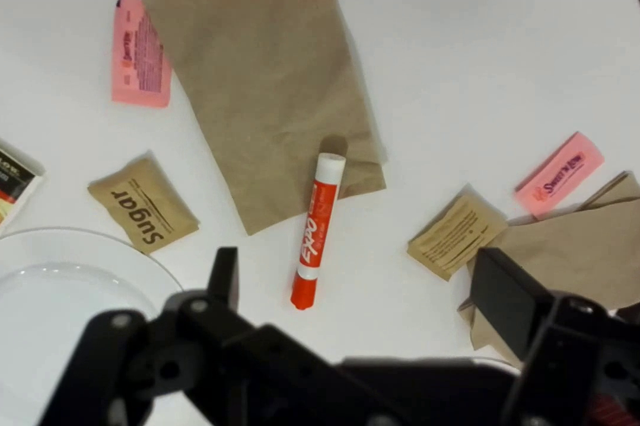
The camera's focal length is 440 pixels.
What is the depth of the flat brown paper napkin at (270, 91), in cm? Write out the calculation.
True span ≈ 10.9 cm
Edges: (196, 117), (357, 61)
Span in the image = √((357 - 196)² + (117 - 61)²) = 170 px
Depth = focal length × true span / span in the image = 440 × 10.9 / 170 = 28.2 cm
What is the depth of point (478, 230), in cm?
33.1
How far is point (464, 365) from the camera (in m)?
0.097
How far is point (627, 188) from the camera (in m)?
0.332
